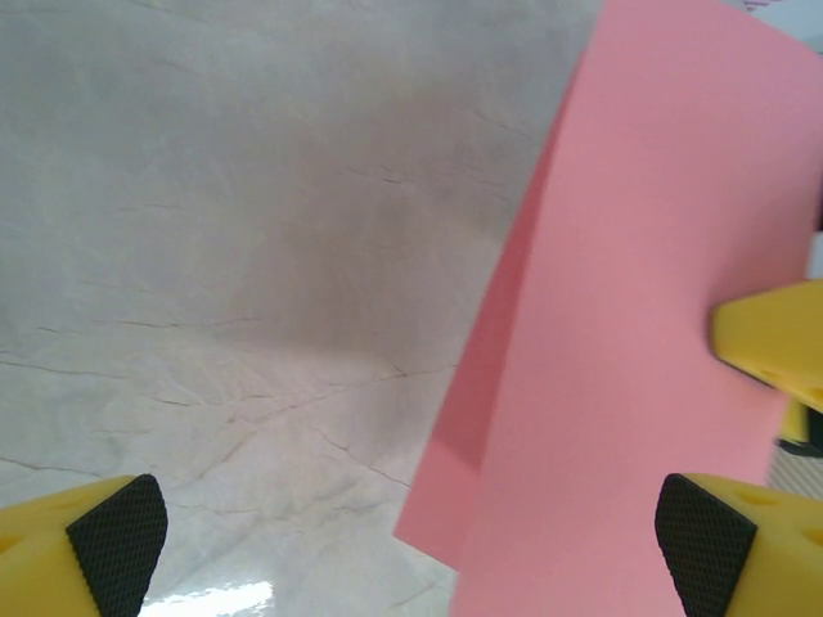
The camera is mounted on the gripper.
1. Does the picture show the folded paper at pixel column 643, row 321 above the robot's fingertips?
yes
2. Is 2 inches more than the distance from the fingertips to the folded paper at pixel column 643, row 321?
no
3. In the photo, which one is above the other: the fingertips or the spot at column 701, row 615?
the fingertips
